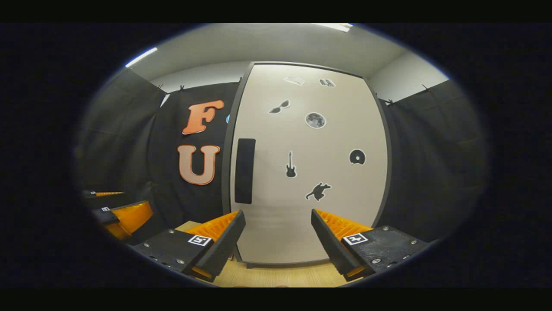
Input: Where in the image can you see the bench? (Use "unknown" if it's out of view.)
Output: unknown
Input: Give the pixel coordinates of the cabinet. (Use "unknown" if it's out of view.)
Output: 310,203
